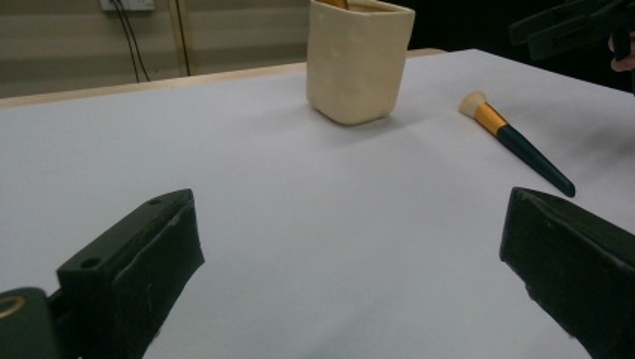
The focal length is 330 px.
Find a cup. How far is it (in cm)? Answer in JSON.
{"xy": [358, 60], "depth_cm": 29.3}
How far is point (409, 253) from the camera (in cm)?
20.6
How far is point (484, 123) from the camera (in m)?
0.356
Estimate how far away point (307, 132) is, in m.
0.324
